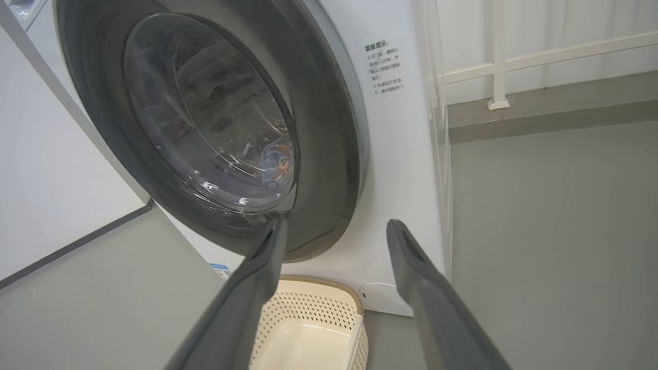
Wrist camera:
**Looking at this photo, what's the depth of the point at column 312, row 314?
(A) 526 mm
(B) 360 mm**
(A) 526 mm

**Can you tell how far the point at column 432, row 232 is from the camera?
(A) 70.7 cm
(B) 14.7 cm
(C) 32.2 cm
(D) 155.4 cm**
(C) 32.2 cm

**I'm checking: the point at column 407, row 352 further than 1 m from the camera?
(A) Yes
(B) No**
(B) No

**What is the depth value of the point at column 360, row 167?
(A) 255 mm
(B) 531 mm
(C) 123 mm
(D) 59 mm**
(A) 255 mm

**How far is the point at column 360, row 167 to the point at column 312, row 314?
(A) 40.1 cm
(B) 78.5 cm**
(A) 40.1 cm

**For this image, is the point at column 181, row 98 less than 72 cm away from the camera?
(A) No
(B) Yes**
(B) Yes

